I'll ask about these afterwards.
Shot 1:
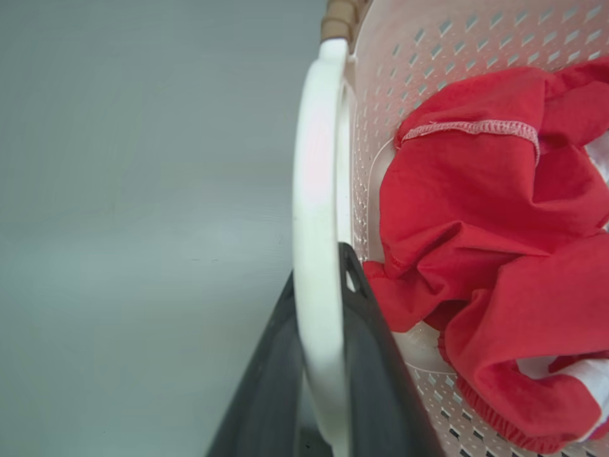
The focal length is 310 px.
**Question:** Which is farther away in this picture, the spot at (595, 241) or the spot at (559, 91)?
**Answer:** the spot at (559, 91)

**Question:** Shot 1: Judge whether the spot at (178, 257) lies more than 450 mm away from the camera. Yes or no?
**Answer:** no

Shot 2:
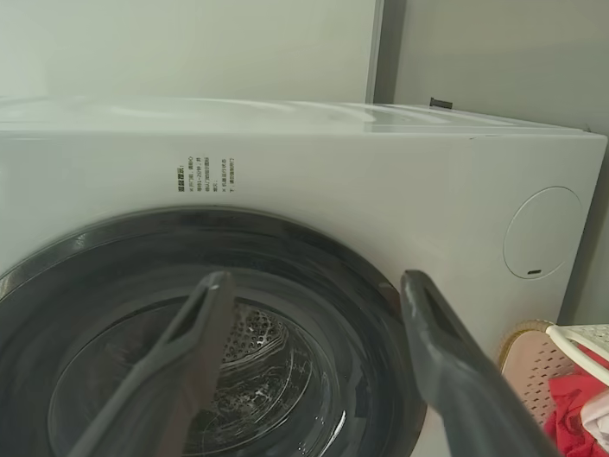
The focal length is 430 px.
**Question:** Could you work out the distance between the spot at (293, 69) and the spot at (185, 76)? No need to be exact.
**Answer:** 225 mm

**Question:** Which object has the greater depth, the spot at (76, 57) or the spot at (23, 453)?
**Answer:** the spot at (76, 57)

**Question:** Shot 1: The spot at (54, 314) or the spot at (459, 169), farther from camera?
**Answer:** the spot at (54, 314)

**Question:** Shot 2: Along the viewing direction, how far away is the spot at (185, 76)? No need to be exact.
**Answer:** 913 mm

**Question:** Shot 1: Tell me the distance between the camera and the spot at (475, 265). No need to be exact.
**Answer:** 163 mm

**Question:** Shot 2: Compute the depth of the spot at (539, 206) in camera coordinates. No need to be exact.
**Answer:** 465 mm

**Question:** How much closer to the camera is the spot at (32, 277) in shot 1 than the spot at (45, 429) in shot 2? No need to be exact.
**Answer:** 77 mm

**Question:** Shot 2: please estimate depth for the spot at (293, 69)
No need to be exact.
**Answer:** 953 mm

